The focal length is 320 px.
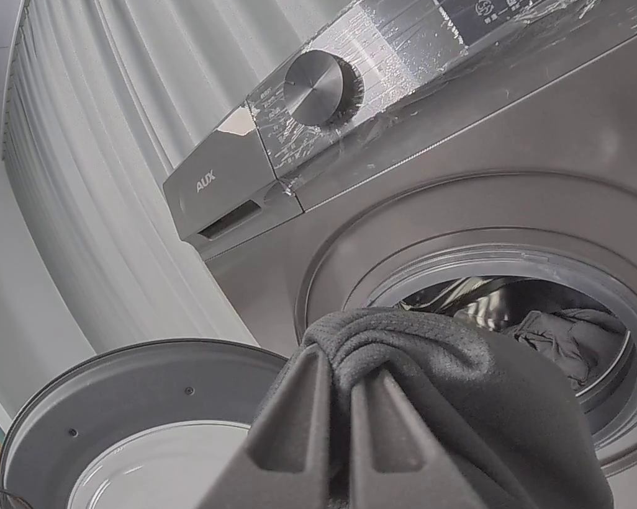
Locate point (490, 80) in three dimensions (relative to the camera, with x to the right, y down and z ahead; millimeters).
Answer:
(111, -108, 169)

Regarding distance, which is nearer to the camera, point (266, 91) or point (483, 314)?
point (266, 91)

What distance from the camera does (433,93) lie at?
7.52 inches

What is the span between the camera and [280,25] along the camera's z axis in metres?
0.751

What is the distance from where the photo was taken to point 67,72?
1.304m

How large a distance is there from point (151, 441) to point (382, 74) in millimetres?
408

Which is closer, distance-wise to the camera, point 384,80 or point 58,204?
point 384,80

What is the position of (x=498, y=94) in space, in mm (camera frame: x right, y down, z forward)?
(118, -99, 172)

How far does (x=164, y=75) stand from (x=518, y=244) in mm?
1189

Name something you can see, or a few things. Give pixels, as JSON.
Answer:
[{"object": "cloth", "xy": [492, 422]}]

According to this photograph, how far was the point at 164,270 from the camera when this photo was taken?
1523 millimetres

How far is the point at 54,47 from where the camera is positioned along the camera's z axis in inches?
50.69

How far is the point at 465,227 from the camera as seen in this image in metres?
0.244

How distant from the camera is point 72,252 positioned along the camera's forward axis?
2217 millimetres

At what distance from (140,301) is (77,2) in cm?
169.3

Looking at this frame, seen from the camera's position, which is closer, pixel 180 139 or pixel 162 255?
pixel 180 139

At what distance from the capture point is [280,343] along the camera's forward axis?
1.471 feet

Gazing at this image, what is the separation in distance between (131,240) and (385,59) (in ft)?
5.641
